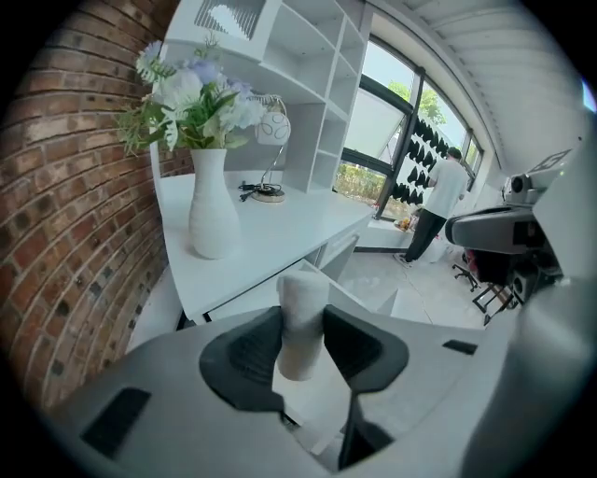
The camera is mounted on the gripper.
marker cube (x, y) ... Not in frame
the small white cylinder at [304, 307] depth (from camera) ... 90 mm
